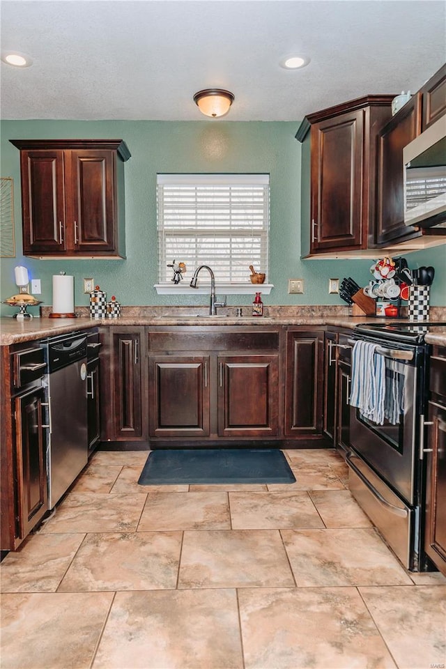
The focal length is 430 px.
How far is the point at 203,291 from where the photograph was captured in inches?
138

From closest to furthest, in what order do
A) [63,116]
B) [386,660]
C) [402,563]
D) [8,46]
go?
[386,660], [402,563], [8,46], [63,116]

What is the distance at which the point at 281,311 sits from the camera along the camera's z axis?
354cm

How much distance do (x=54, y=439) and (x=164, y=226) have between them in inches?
81.5

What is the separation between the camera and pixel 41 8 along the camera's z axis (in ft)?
6.94

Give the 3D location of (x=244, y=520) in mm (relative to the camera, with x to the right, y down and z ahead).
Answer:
(106, 896, 2068)

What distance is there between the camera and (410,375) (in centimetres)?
166

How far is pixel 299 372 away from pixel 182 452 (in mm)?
995

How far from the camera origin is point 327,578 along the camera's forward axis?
1619 millimetres

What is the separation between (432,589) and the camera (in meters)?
1.57

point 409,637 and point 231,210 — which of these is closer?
point 409,637

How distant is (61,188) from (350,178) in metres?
2.06

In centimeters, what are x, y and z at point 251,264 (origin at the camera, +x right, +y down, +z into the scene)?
(24, -58, 356)

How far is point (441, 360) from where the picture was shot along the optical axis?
5.00 feet

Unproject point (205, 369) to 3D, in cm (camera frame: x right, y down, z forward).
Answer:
(-12, 24, 296)

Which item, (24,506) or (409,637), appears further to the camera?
(24,506)

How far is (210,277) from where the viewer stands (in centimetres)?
351

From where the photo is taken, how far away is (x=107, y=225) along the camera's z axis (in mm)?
3170

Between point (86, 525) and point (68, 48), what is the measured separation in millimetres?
2573

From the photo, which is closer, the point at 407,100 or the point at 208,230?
the point at 407,100

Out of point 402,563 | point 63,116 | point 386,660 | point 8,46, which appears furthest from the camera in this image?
point 63,116

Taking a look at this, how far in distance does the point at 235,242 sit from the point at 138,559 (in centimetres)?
251

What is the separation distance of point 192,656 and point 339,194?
2.72 meters
